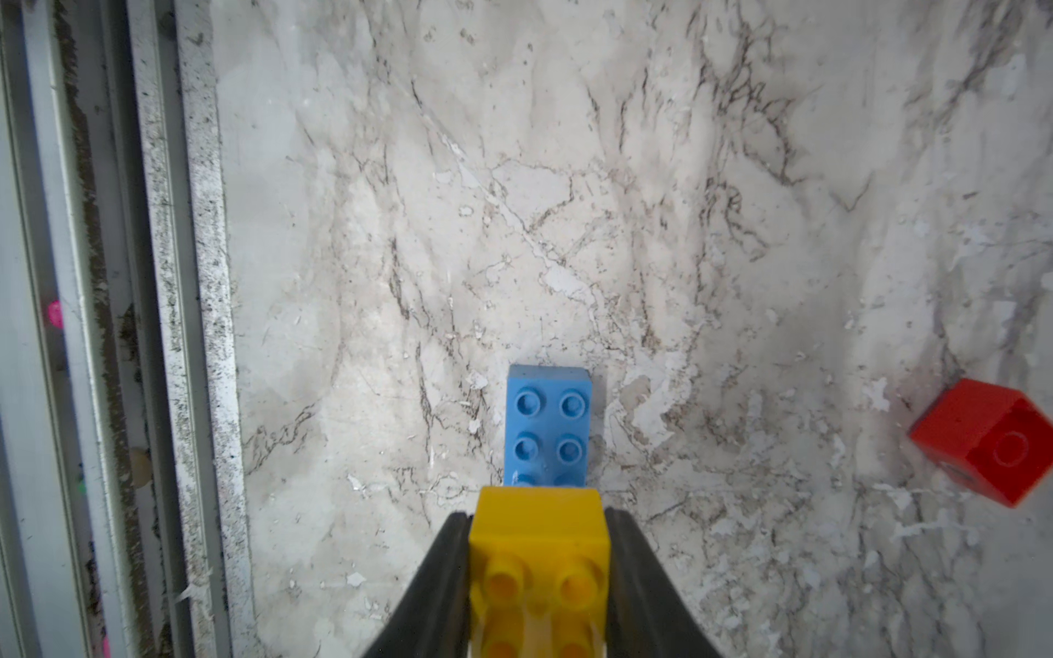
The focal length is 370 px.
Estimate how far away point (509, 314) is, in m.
0.15
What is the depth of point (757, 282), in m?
0.15
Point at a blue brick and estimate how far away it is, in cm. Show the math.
Location: (548, 422)
Edges: (505, 424), (589, 428)
Span in pixels = sqrt((589 - 505)^2 + (428 - 424)^2) = 84 px
Real span ≈ 3.1 cm
Distance from the camera = focal length * real span / span in pixels = 370 * 3.1 / 84 = 13.7 cm
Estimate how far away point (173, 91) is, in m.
0.16
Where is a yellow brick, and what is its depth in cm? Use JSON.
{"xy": [541, 546], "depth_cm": 7.4}
